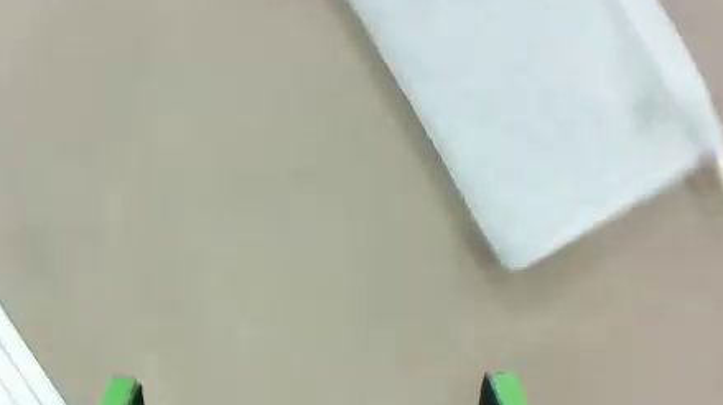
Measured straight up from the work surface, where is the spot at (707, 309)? It's 0.0cm up.
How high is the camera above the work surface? The camera is at 34.4cm.
